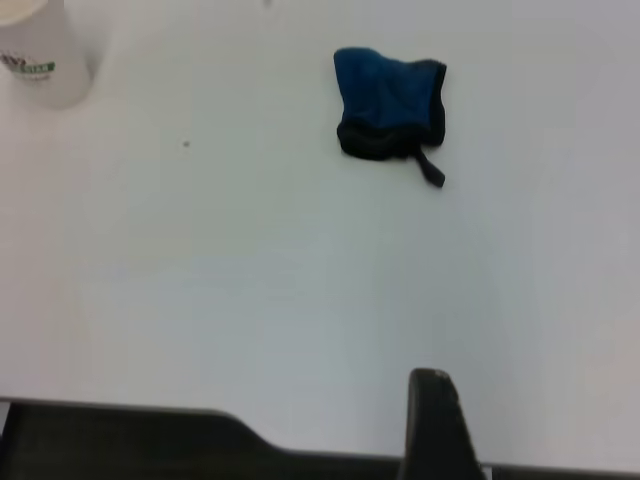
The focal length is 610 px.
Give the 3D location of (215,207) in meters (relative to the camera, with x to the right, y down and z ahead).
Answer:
(-0.088, -0.034, 0.543)

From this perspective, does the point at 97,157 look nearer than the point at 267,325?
No

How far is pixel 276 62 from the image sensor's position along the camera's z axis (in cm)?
61.6

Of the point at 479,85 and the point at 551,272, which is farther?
the point at 479,85

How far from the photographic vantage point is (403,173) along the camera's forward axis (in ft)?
1.811

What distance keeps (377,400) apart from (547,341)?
5.56 inches

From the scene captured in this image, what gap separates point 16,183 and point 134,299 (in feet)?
0.563

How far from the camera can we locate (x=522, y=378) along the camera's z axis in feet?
1.524

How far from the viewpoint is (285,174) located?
1.823ft

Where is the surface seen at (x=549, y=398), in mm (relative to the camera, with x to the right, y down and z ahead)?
(175, 114, 457)

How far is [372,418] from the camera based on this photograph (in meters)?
0.454

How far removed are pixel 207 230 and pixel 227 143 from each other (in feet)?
0.306

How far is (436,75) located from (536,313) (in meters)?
0.244

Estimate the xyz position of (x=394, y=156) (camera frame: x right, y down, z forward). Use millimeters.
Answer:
(74, -82, 561)

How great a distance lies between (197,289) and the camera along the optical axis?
508 mm

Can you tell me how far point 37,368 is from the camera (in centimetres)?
48.4

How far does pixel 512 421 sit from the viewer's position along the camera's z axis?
45.0 cm

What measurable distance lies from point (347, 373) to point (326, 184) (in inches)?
6.85

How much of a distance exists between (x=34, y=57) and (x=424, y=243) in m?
0.370

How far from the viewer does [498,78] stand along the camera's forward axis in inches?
23.48

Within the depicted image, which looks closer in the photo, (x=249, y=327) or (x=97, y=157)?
(x=249, y=327)
